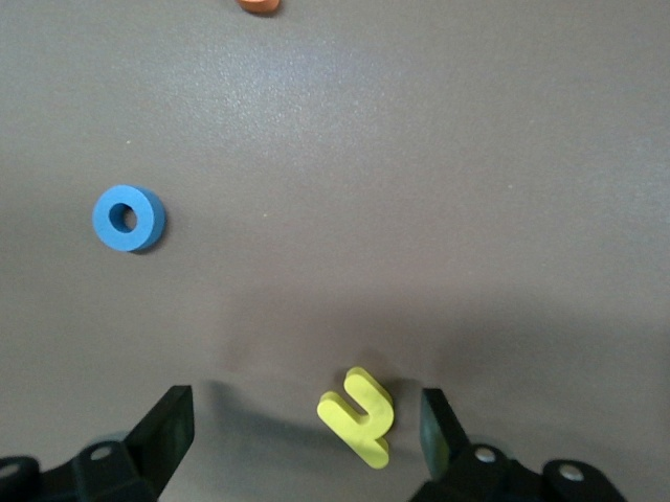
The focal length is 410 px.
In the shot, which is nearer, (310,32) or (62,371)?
(310,32)

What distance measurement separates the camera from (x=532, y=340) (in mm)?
147

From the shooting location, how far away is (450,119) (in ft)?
0.471

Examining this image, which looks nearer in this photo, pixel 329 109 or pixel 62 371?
pixel 329 109

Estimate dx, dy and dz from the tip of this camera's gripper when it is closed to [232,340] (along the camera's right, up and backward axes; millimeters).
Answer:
(-31, 25, 4)

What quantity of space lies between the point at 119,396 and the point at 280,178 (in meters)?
0.113

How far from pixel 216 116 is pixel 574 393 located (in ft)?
0.552

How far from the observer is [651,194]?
13.8cm

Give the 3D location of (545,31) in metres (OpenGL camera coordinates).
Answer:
(0.071, 0.076, -0.138)

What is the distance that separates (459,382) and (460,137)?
0.295ft

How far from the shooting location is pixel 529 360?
14.8 centimetres

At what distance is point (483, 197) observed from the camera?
145 millimetres

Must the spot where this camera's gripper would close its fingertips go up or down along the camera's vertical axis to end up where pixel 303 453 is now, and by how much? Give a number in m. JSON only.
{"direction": "down", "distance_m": 0.021}

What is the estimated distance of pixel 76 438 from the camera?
17.2 cm

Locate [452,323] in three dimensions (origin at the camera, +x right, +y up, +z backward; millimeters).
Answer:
(43, -26, -150)

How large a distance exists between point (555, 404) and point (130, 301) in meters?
0.169

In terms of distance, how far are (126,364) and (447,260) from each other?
13.6 centimetres

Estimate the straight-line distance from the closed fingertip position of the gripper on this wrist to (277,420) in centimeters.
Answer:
1.5

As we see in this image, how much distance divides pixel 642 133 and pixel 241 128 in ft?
0.463

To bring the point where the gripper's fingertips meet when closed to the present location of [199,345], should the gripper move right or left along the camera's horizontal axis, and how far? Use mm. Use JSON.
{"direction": "left", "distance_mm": 45}

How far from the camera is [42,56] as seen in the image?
0.159 metres

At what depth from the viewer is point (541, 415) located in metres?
0.149

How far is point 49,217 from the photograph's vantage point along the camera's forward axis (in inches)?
6.49

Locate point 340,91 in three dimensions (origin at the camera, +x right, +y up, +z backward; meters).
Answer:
(0.001, 0.059, -0.147)
